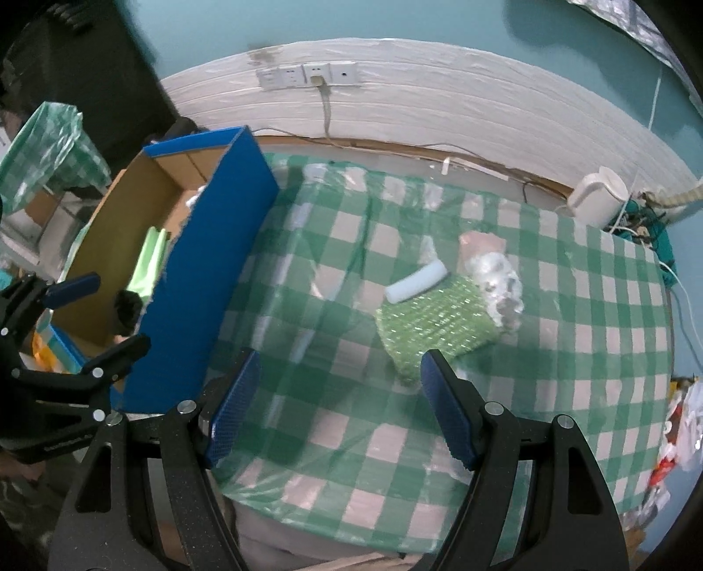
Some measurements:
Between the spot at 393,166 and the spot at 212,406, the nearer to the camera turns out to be the spot at 212,406.
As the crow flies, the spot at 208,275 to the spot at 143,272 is 7.1 inches.
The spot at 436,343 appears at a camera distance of 9.2 inches.
